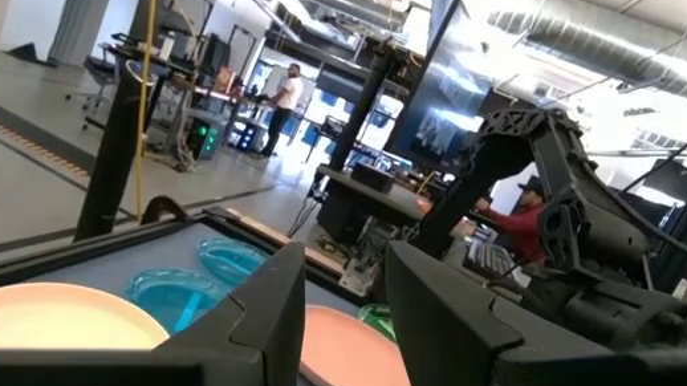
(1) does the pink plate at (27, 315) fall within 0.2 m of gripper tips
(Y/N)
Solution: N.
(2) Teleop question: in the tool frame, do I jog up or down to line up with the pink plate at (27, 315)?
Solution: Down.
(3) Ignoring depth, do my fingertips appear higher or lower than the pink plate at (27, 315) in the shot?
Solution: Higher.
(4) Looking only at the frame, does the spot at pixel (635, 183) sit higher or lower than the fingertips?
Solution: Higher.
